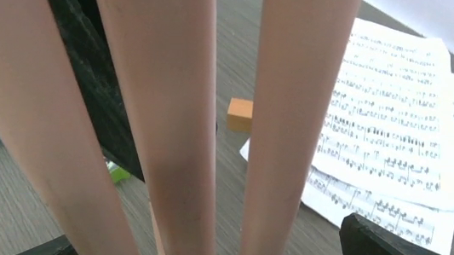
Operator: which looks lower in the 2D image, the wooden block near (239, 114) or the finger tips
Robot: The finger tips
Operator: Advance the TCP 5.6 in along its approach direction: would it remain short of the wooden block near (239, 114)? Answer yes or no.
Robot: Yes
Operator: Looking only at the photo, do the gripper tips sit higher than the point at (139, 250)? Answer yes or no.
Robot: Yes
